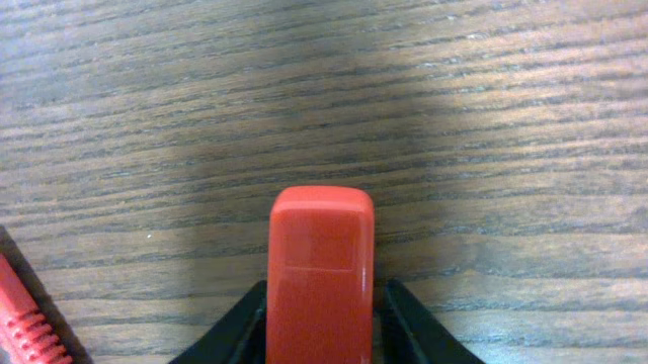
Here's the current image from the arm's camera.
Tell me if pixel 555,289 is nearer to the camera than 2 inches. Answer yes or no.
no
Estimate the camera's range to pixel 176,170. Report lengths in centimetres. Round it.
~11 centimetres
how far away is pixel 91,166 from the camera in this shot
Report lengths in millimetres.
~110 millimetres
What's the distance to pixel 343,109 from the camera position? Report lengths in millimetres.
~103 millimetres
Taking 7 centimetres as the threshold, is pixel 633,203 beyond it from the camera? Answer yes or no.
yes
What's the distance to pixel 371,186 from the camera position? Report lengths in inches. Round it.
~4 inches
